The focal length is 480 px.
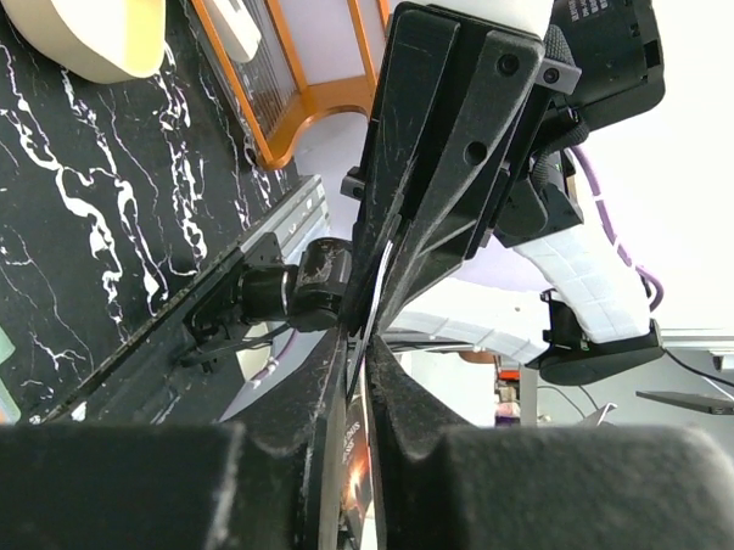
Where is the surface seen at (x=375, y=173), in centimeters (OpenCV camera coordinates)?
(0.3, -3.9, 18.6)

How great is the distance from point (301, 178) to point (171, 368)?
407 millimetres

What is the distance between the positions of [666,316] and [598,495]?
2.695 feet

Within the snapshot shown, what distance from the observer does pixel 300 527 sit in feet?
0.20

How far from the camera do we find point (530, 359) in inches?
19.36

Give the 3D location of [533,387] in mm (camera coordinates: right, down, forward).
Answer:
(293, 198, 838)

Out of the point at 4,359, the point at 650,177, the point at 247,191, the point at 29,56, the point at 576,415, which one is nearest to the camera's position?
the point at 4,359

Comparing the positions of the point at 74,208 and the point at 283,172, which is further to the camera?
the point at 283,172

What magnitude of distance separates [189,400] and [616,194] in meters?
0.58

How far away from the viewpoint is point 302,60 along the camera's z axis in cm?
65.5

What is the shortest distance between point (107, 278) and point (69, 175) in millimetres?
76

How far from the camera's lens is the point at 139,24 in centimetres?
35.7

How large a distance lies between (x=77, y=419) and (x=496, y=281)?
585mm

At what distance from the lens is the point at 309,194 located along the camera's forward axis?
0.73 metres

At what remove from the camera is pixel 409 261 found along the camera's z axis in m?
0.18

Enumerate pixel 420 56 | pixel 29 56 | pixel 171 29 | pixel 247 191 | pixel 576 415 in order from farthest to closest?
pixel 576 415, pixel 247 191, pixel 171 29, pixel 29 56, pixel 420 56

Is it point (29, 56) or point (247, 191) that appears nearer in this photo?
point (29, 56)

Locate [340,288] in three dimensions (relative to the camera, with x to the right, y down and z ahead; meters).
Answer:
(-0.025, 0.013, 0.453)

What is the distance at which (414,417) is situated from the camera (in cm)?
8.1

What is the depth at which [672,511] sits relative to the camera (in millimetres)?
30

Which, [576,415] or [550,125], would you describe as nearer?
[550,125]

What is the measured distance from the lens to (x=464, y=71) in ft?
0.61

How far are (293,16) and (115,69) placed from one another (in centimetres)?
37.0
